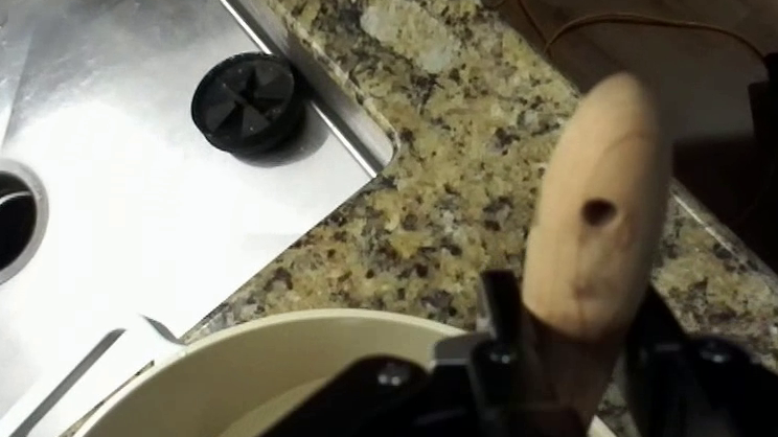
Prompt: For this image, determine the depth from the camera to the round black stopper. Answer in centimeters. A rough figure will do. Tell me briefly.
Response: Looks like 58 cm.

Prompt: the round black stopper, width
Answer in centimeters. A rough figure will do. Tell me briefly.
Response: Looks like 9 cm.

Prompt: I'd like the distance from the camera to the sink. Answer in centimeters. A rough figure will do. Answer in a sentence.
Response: It's about 63 cm away.

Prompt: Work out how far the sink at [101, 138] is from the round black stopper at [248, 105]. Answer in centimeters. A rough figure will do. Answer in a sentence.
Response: I'd say 14 cm.

